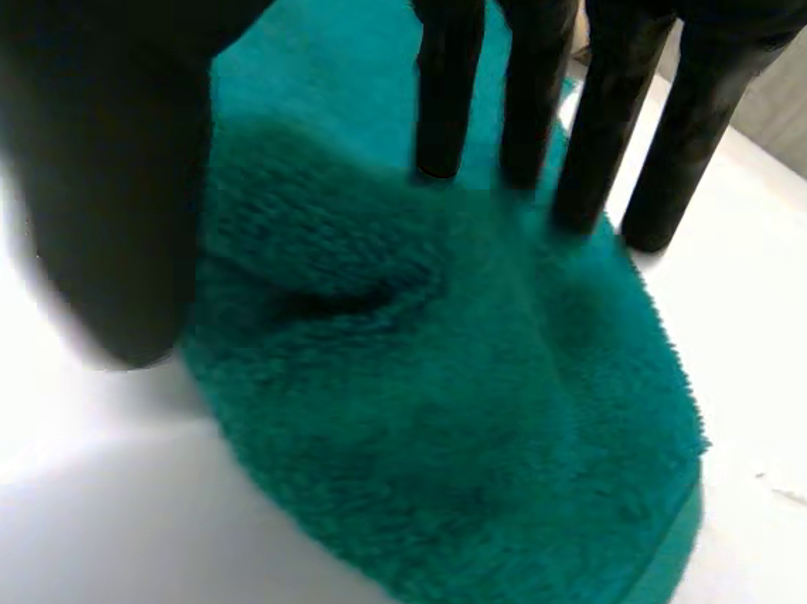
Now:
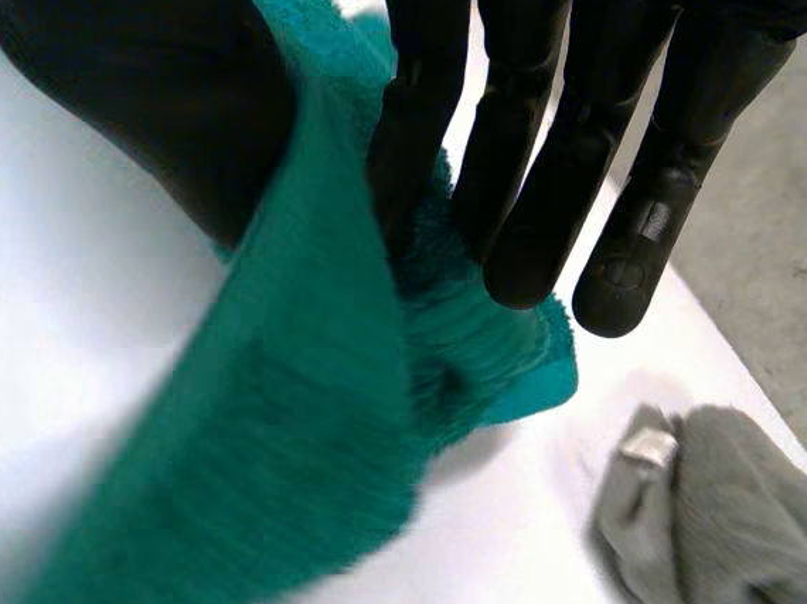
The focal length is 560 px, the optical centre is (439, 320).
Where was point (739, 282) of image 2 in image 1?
out of view
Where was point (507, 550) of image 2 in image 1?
out of view
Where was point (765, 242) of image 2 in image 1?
out of view
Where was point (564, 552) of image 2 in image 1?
out of view
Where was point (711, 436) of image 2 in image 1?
out of view
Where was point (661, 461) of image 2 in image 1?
out of view
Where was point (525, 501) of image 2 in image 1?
out of view
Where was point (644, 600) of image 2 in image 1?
out of view
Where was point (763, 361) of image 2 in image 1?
out of view
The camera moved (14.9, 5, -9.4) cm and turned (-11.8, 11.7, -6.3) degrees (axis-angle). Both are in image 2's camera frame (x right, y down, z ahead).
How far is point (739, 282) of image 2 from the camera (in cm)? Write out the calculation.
Match in image 1: out of view, so can't triangulate
Depth by eye ≈ 63.8 cm
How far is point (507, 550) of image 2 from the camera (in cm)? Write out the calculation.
Match in image 1: out of view, so can't triangulate
Depth by eye ≈ 29.3 cm
